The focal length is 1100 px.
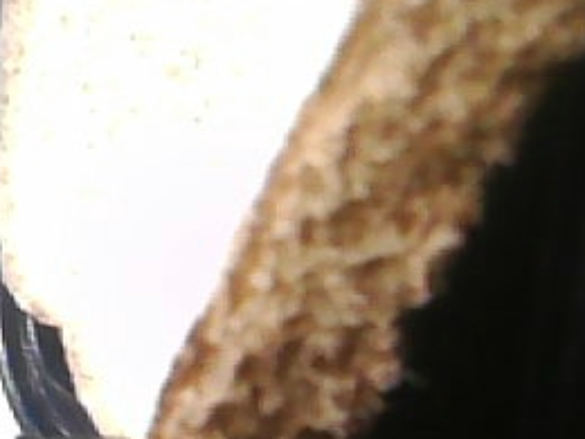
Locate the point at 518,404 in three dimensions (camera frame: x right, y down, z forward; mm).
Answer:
(25, 20, 124)

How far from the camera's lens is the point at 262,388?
8.3cm

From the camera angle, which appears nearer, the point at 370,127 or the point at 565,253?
the point at 370,127

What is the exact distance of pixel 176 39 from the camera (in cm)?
15.7

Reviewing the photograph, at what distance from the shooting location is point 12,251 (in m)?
0.193

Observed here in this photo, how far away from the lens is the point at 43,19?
186 mm

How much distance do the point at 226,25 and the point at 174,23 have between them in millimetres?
12

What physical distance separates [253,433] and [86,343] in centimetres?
9.6

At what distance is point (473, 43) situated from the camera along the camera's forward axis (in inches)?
3.12

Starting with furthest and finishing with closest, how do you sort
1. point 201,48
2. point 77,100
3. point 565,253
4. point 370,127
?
point 77,100, point 201,48, point 565,253, point 370,127

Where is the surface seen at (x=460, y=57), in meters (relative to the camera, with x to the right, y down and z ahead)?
(0.012, -0.011, 0.079)

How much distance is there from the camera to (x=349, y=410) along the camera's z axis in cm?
8.6

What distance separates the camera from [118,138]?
0.165m

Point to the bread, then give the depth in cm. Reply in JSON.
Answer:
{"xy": [221, 109], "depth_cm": 14.8}

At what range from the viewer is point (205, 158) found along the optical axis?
14.5 centimetres

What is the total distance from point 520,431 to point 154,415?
0.171ft

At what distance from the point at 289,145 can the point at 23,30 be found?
0.121m

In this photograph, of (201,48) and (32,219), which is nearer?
(201,48)
